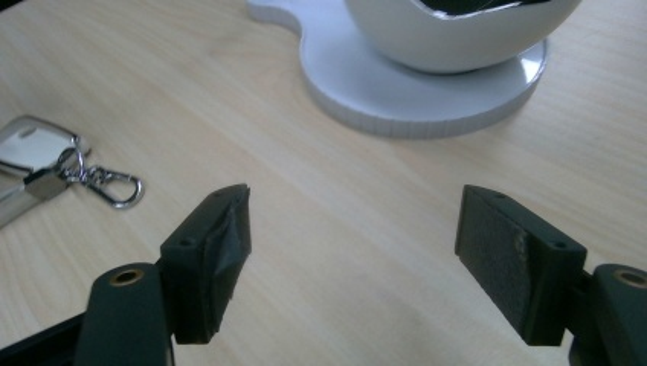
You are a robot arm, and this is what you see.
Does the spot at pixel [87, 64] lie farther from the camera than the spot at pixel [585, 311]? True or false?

true

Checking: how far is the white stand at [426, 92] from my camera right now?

It's about 20.5 centimeters away.

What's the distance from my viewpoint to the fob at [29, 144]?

It's about 22.9 centimeters away.

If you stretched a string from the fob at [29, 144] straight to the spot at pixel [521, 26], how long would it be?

Around 31.1 centimeters, point to point.

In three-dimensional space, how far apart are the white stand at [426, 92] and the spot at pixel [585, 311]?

About 16.4 centimeters apart.

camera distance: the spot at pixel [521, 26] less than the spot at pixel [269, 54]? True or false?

true

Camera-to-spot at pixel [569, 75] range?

The camera is 21.7 centimeters from the spot at pixel [569, 75].

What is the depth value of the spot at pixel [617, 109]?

Its depth is about 19.8 centimeters.

